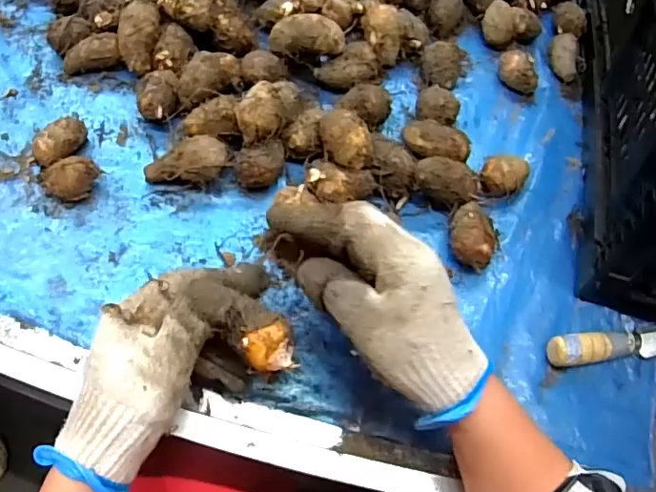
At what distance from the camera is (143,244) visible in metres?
0.43

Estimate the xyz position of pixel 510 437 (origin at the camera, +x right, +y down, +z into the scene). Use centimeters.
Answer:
(11.4, 11.4, 33.1)

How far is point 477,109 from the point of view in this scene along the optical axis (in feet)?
1.80

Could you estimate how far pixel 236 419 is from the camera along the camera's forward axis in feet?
1.28

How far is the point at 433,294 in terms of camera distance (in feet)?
1.04

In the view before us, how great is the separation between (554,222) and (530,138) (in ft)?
0.32

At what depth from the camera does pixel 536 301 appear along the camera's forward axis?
46.1 centimetres

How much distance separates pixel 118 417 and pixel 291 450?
0.404 ft

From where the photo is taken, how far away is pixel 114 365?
30.5 centimetres

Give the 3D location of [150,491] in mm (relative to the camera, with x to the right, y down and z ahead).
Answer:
(-161, 232, 496)

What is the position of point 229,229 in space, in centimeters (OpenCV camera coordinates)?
(-7.7, -1.3, 45.2)

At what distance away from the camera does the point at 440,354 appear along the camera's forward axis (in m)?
0.32

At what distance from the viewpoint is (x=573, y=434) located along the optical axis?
0.42 meters

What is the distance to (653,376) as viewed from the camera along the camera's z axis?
46.3 centimetres
